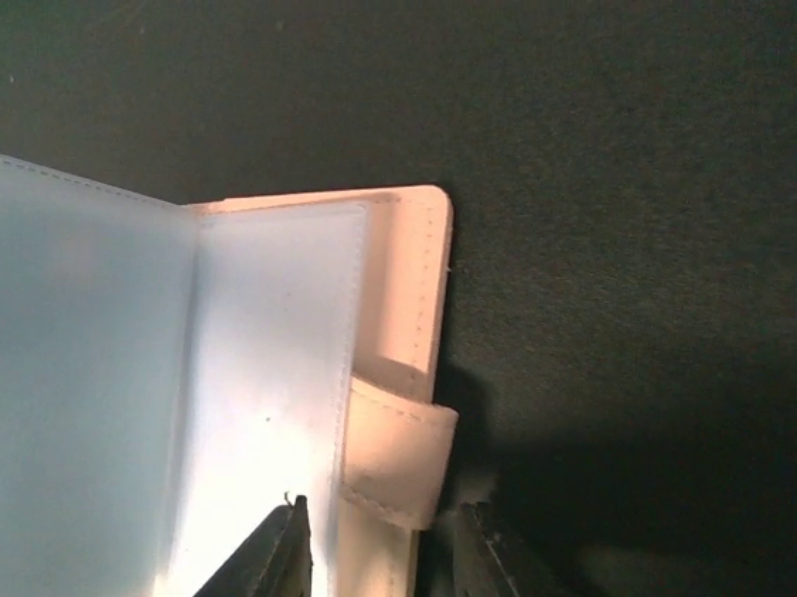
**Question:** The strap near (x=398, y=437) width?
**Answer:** 1.9 cm

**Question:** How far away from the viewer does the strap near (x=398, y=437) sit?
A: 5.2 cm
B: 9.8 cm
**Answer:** B

